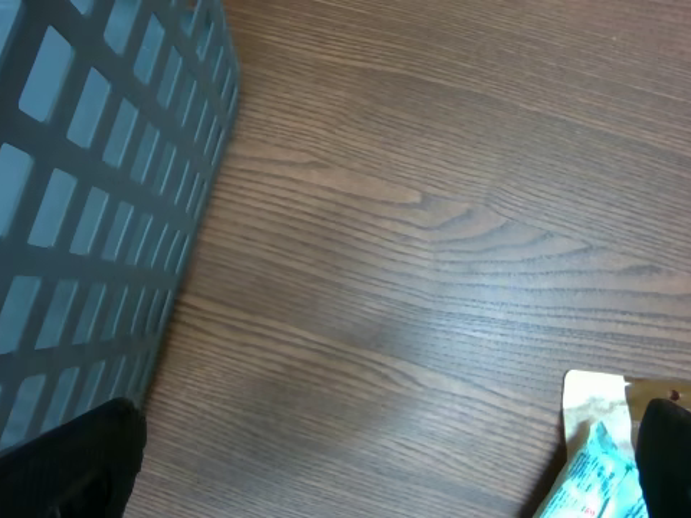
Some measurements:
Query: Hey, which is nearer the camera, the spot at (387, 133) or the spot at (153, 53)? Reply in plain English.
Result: The spot at (153, 53), by the look of it.
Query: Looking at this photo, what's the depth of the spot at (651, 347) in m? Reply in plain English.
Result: 0.33 m from the camera.
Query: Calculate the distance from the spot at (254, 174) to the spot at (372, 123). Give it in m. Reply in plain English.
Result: 0.10 m or so.
